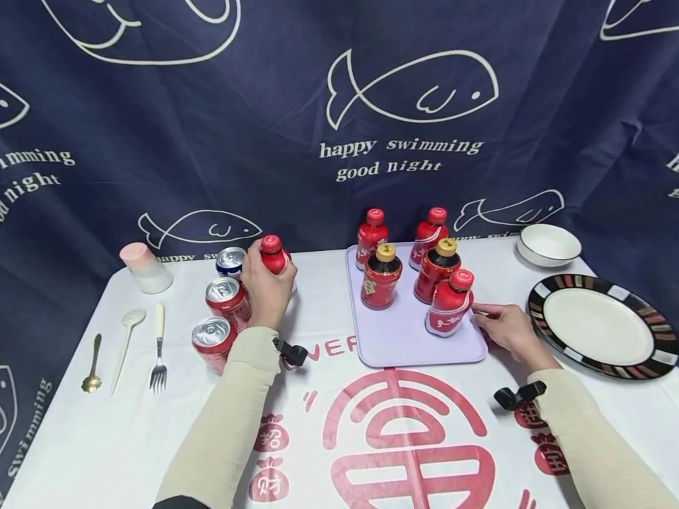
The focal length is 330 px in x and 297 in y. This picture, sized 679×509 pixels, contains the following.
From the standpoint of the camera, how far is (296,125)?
0.47 metres

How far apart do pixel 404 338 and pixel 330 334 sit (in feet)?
0.43

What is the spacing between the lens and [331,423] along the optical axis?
19.16 inches

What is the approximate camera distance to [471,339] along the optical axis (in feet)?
1.89

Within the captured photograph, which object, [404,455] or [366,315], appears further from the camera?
[366,315]

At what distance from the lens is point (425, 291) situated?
603mm

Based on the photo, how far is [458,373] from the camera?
54.4 centimetres

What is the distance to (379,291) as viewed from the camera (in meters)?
0.57

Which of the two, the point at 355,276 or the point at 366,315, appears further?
the point at 355,276

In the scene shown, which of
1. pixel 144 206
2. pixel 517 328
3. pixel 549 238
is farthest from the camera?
pixel 549 238

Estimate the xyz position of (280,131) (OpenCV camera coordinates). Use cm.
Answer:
(-8.5, -19.5, 47.2)

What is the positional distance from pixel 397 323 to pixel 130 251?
1.639 feet

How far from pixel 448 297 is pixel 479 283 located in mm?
217

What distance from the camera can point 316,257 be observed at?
0.72 meters

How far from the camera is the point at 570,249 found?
671 mm

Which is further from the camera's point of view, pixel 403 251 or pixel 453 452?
pixel 403 251

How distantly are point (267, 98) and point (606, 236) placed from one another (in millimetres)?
683

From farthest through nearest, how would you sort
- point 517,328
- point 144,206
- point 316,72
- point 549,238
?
point 549,238 → point 144,206 → point 517,328 → point 316,72

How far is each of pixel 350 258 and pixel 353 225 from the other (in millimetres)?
89

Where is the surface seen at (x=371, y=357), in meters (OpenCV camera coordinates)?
(0.054, 0.191, 0.558)

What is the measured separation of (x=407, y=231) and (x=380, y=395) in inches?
13.93

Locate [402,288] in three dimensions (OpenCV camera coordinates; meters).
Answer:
(0.122, 0.075, 0.654)

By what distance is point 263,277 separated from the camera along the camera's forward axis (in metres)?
0.50
